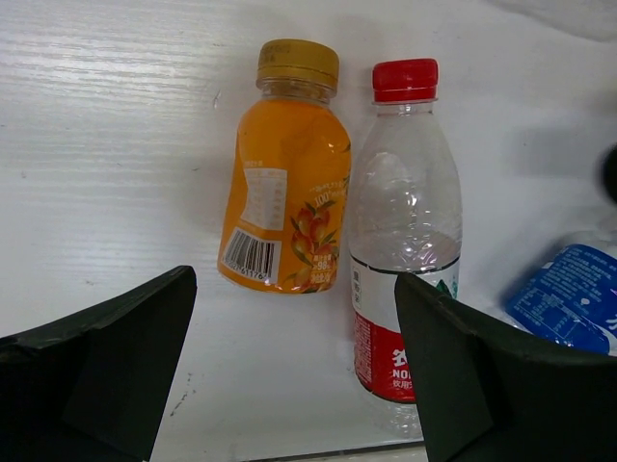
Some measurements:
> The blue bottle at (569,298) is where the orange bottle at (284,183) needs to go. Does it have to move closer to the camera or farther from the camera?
farther
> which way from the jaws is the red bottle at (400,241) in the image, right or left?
right
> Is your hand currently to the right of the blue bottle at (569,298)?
nope
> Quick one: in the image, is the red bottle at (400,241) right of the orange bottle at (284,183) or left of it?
right
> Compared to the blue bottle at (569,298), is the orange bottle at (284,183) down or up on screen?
up
